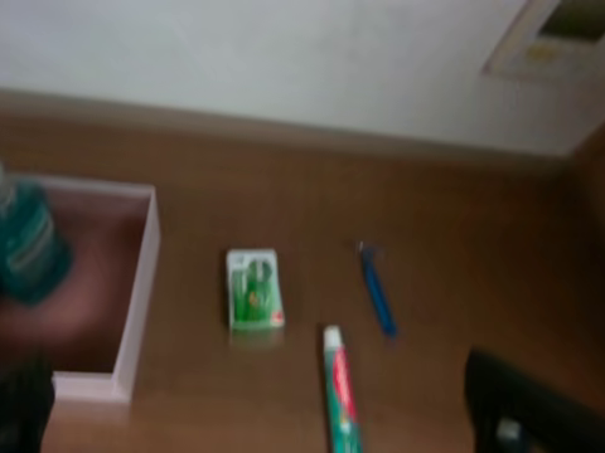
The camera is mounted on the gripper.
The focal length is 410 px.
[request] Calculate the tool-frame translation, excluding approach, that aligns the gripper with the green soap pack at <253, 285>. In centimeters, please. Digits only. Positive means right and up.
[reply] (0.4, -17.1)
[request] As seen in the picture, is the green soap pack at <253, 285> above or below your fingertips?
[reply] above
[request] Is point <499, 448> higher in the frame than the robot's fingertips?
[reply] no
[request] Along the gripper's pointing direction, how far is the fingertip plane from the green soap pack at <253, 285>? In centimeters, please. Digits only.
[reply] 30.4
